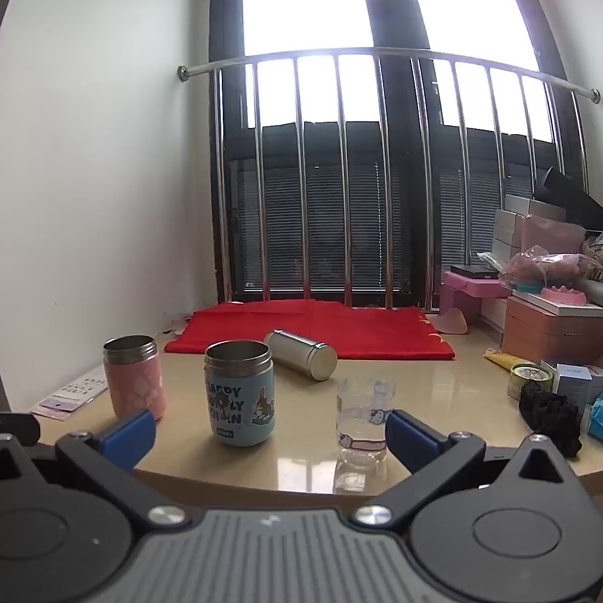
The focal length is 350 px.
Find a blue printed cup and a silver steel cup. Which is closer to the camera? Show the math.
Blue printed cup: pixel (238, 394), depth ≈ 38.4 cm
Silver steel cup: pixel (301, 354), depth ≈ 60.6 cm
Depths: 38.4 < 60.6
Closer: blue printed cup
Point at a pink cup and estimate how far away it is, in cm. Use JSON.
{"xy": [134, 375], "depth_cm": 44.0}
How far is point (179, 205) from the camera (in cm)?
107.5
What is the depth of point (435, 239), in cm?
106.1
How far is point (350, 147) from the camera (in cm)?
100.8
